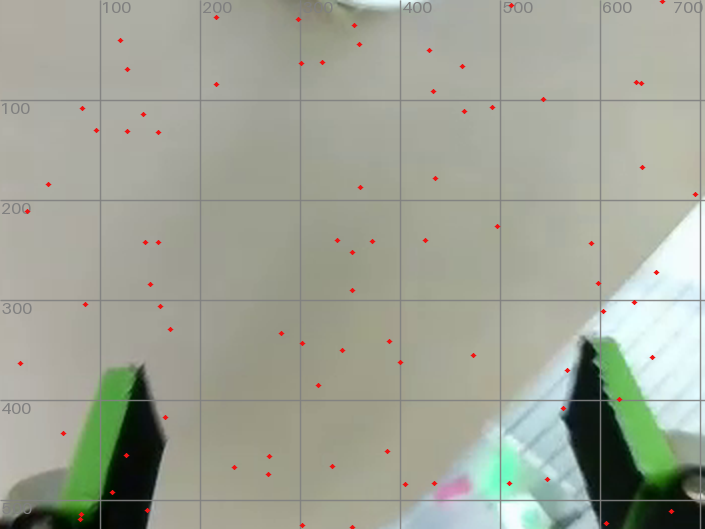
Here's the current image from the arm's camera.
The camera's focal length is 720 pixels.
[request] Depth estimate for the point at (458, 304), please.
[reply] 48.0 centimetres
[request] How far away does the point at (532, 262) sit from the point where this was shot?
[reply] 47.6 centimetres
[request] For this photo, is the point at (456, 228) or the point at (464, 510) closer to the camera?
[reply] The point at (456, 228)
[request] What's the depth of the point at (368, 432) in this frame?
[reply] 50.3 centimetres
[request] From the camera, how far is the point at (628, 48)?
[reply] 43.8 centimetres
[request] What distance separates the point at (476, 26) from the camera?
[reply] 42.6 centimetres
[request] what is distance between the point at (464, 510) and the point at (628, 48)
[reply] 44.7 centimetres
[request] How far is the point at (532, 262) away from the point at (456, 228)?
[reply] 5.9 centimetres
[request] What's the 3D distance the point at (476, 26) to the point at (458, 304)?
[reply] 18.1 centimetres
